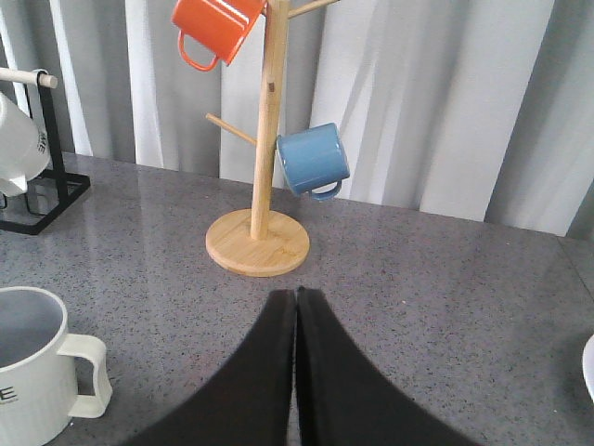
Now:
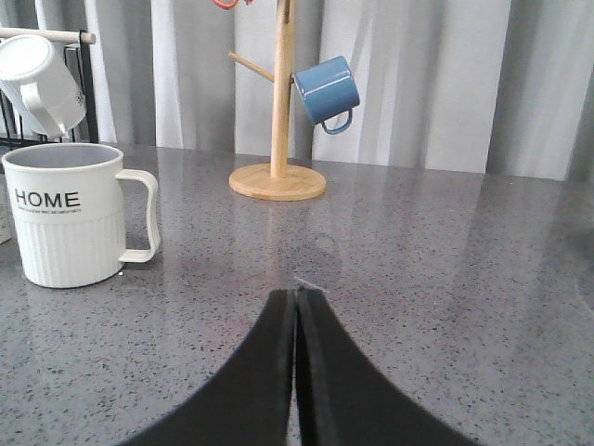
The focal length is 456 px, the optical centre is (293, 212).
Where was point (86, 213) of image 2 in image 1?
[24, 399]
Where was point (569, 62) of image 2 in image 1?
[593, 123]
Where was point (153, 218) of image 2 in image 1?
[102, 378]
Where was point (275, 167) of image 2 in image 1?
[255, 229]
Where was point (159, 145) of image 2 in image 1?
[138, 162]
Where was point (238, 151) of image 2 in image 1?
[222, 176]
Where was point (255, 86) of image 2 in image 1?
[242, 114]
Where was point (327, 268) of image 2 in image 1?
hidden
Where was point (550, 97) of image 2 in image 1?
[566, 155]
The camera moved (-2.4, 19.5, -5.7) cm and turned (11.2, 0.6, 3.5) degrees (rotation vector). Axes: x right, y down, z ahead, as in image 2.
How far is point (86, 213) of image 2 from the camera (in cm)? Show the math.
In image 1: (24, 399)
Lens distortion: small
With the camera's turn undone = (24, 399) rotated by (-11.2, -0.6, -3.5) degrees = (3, 535)
Parallax in y = 535 - 213 = 322 px
Pixels from centre = 535 - 212 = 323 px
Depth = (focal length * move down - pixels from centre * move ahead) / parallax = (456 * 19.5 - 323 * (-5.7)) / 322 = (8892 - (-1841.1)) / 322 = 10733.1 / 322 = 33.3 cm
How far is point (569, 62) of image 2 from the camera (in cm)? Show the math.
In image 1: (593, 123)
Lens distortion: small
With the camera's turn undone = (593, 123) rotated by (-11.2, -0.6, -3.5) degrees = (577, 196)
Parallax in y = 196 - 62 = 134 px
Pixels from centre = 196 - 212 = -16 px
Depth = (focal length * move down - pixels from centre * move ahead) / parallax = (456 * 19.5 - (-16) * (-5.7)) / 134 = (8892 - 91.2) / 134 = 8800.8 / 134 = 65.7 cm
